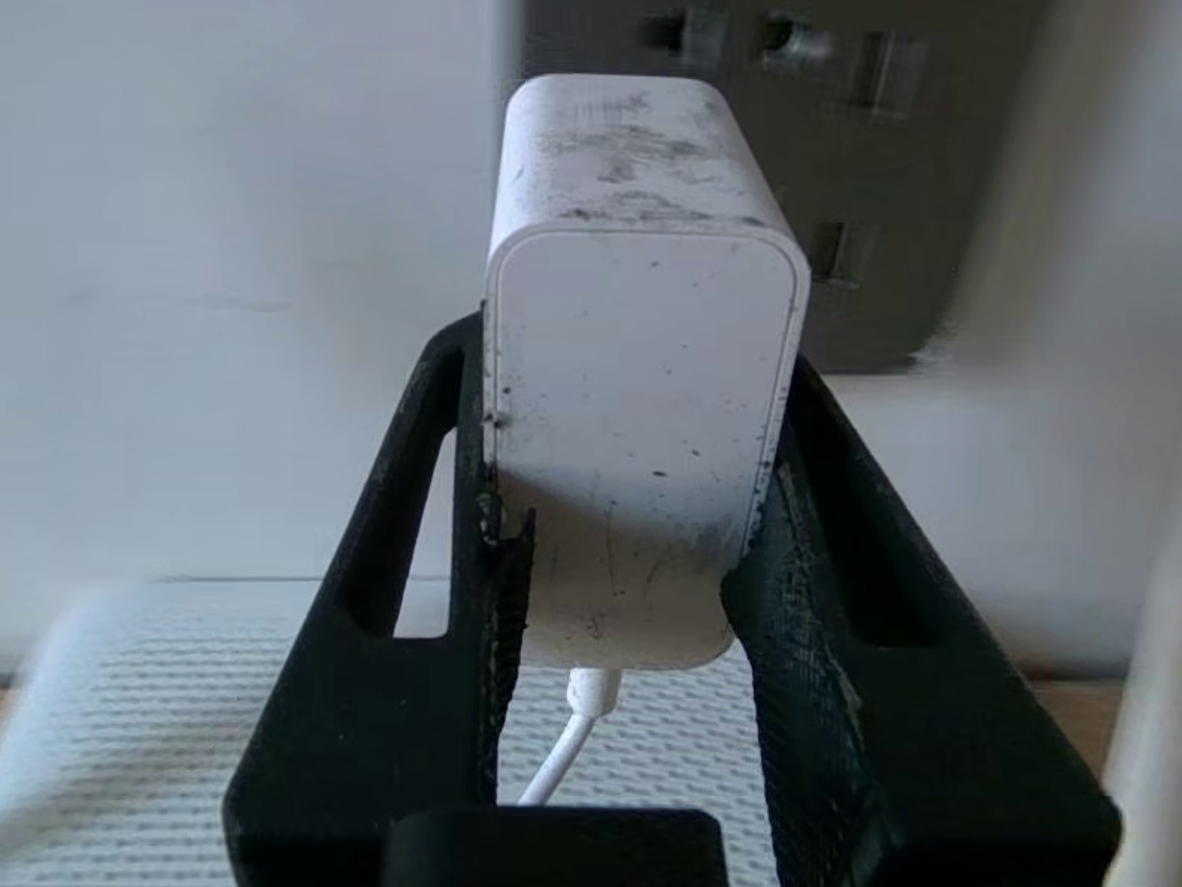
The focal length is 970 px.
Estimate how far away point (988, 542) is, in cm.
23.3
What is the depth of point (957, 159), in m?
0.167
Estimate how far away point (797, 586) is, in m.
0.087
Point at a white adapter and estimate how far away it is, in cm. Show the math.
Pixel: (648, 271)
Edges: (485, 366), (789, 380)
Size in pixels = sqrt((789 - 485)^2 + (380 - 366)^2) = 304 px
Physical size ≈ 2.9 cm
Distance from the camera = focal length * physical size / size in pixels = 970 * 2.9 / 304 = 9.3 cm
